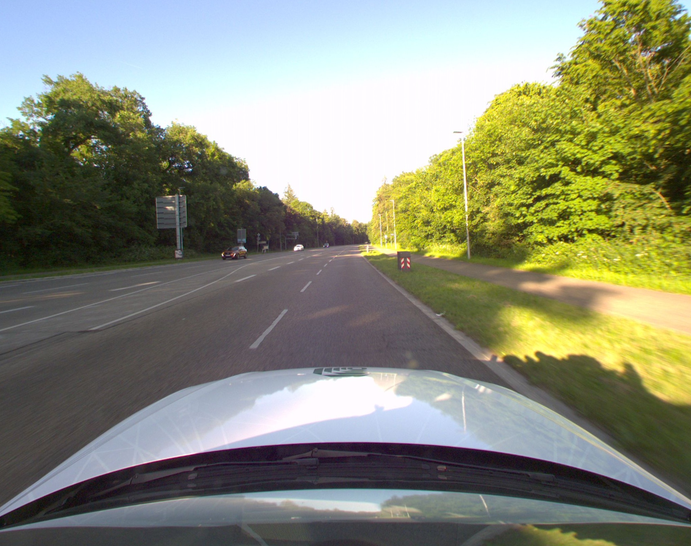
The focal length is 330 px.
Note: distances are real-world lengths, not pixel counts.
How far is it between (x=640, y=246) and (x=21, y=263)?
3360 cm

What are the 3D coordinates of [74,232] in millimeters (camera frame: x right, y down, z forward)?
(-18861, -2819, 22111)

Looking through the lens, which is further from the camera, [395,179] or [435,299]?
[395,179]

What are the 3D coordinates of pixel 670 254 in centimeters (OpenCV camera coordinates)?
(940, -58, 981)

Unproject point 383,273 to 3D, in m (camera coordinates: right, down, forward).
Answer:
(1.90, -0.02, 16.91)

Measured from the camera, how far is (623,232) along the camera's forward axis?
449 inches

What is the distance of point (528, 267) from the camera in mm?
14281

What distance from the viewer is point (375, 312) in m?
7.50

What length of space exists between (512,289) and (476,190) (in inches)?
674

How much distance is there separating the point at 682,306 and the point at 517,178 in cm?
1073

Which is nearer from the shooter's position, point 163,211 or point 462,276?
point 462,276

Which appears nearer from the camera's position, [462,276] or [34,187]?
[462,276]

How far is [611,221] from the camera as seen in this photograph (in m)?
11.9

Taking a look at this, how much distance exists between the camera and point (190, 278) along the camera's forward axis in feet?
52.6

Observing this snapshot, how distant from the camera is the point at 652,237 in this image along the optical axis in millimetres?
10682

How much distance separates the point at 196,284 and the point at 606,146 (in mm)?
16973

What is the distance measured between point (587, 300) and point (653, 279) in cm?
274

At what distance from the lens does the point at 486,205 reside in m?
21.9

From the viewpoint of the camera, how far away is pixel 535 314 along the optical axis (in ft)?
20.6

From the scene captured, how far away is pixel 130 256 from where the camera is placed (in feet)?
100

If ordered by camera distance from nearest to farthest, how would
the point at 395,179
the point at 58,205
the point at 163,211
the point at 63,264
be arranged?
the point at 58,205
the point at 63,264
the point at 163,211
the point at 395,179

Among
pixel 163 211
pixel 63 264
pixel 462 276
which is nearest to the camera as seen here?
pixel 462 276

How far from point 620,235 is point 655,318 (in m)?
9.24
